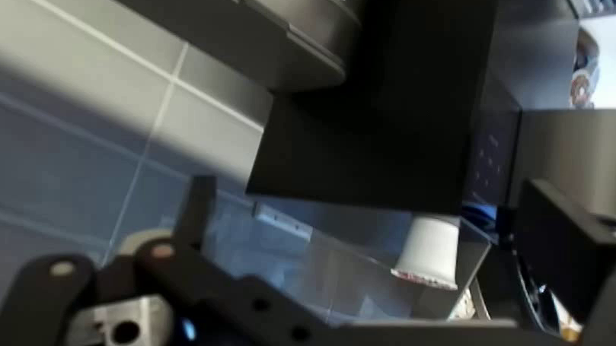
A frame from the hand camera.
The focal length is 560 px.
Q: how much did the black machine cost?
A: i can't tell its price from a photo.
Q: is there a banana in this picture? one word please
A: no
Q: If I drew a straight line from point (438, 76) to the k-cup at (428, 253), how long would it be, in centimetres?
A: about 14.4 centimeters
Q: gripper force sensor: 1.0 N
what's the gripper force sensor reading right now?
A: the gripper force sensor reads 1.0 N.
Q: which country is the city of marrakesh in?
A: marrakesh is in morocco.
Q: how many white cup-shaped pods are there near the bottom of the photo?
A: just one
